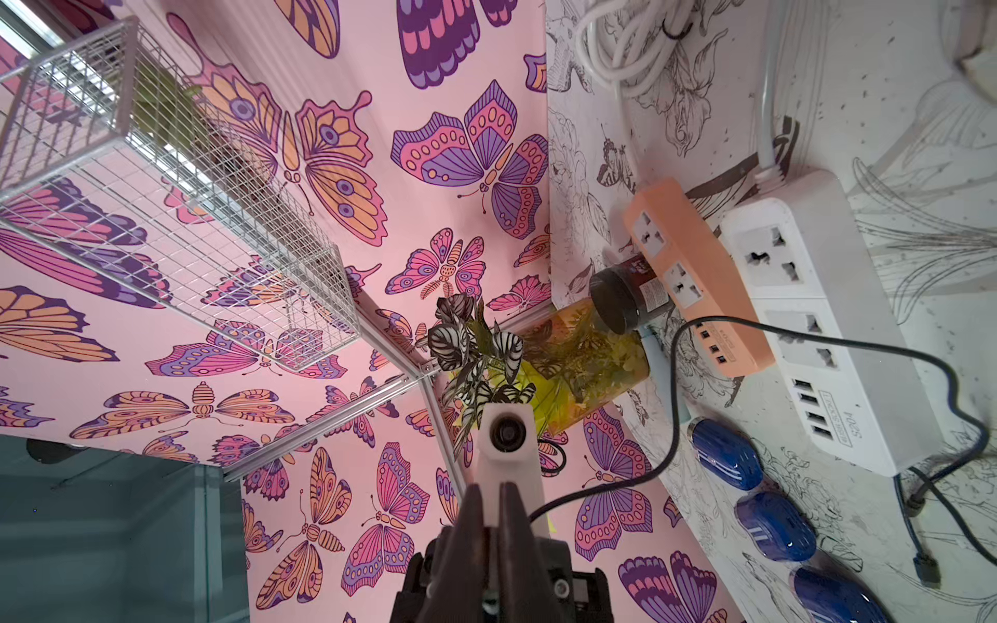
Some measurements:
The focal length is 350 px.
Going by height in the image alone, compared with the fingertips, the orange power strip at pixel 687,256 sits higher.
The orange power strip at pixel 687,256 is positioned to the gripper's right.
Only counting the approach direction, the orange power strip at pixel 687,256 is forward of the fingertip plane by 20.1 centimeters.
